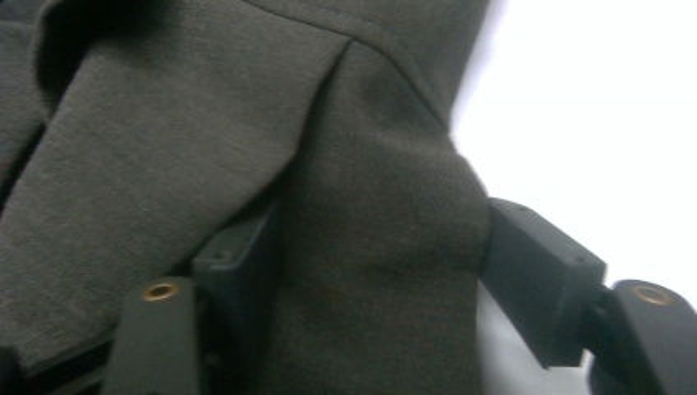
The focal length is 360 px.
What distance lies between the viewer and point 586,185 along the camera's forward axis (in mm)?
121

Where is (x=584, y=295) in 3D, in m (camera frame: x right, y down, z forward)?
(0.047, 0.020, 0.071)

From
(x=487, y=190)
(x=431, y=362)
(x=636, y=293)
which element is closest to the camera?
(x=636, y=293)

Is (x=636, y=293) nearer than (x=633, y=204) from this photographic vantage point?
Yes

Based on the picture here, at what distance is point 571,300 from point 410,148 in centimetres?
5.1

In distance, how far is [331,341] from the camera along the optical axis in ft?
0.307

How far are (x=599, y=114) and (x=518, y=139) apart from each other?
29 millimetres

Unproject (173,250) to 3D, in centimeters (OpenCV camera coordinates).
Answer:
(-4.3, 1.3, 8.7)

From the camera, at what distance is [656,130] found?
0.121 meters

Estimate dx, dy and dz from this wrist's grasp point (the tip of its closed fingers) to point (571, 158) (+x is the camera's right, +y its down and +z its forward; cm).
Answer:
(6.9, -2.0, 1.1)

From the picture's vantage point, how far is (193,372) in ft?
0.166

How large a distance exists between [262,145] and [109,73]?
0.052m

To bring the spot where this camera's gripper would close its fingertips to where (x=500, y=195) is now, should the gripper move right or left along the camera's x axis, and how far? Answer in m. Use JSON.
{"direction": "right", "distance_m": 0.041}

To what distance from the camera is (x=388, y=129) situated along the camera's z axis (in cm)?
10.4

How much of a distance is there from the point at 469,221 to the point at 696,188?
0.085 metres

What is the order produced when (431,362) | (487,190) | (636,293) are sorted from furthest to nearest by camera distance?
(487,190) > (431,362) > (636,293)

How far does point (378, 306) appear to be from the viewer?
93 millimetres

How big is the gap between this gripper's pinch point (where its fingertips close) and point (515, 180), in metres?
0.053

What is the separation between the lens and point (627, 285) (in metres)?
0.068

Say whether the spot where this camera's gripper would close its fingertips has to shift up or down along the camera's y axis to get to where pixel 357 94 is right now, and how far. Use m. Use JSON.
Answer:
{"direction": "up", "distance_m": 0.035}

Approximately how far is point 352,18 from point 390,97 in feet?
0.079

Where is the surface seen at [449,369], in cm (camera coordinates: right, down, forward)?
(2.6, 4.3, 9.0)

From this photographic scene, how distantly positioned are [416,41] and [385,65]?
0.042 feet

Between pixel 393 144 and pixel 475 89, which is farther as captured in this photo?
pixel 475 89

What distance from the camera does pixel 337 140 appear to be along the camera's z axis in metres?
0.097

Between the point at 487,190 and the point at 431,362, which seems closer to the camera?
the point at 431,362

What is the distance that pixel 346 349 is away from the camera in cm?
9.3
